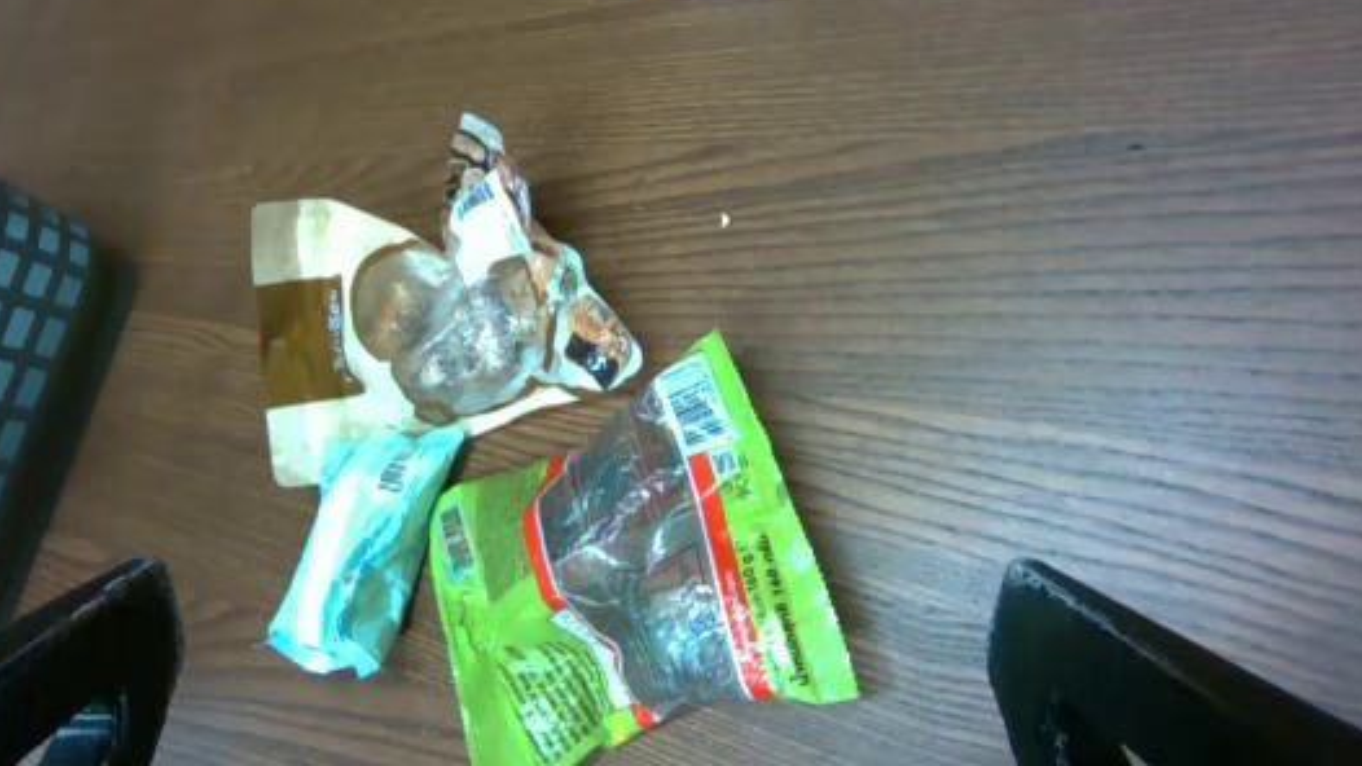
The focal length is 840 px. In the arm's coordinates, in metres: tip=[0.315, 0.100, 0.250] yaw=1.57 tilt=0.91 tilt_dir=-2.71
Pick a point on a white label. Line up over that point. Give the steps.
White label: at (687, 392)
Where the gripper would land: (914, 621)
Error right in the picture ~ -0.074 m
Error up in the picture ~ 0.089 m
Picture right, in the arm's axes = (cos(yaw), sin(yaw)) = (cos(1.57), sin(1.57)) = (0.001, 1.000)
Picture up, in the arm's axes = (-sin(yaw), cos(yaw)) = (-1.000, 0.001)
Move = error right * picture right + error up * picture up = -0.074 * (0.001, 1.000) + 0.089 * (-1.000, 0.001) = (-0.089, -0.074) m
Target = tip + move = (0.315, 0.100) + (-0.089, -0.074) = (0.226, 0.026) m
Distance to move = sqrt((-0.089)**2 + (-0.074)**2) = 0.116 m
Lined up before the move (within 0.02 m)? 0.116 >= 0.02, so no
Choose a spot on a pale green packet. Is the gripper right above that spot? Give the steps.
Pale green packet: at (630, 588)
Where the gripper would land: (914, 621)
Error right in the picture ~ -0.098 m
Error up in the picture ~ 0.011 m
Picture right, in the arm's axes = (cos(yaw), sin(yaw)) = (cos(1.57), sin(1.57)) = (0.001, 1.000)
Picture up, in the arm's axes = (-sin(yaw), cos(yaw)) = (-1.000, 0.001)
Move = error right * picture right + error up * picture up = -0.098 * (0.001, 1.000) + 0.011 * (-1.000, 0.001) = (-0.011, -0.098) m
Target = tip + move = (0.315, 0.100) + (-0.011, -0.098) = (0.304, 0.002) m
Distance to move = sqrt((-0.011)**2 + (-0.098)**2) = 0.099 m
Lined up (within 0.02 m)? 0.099 >= 0.02, so no
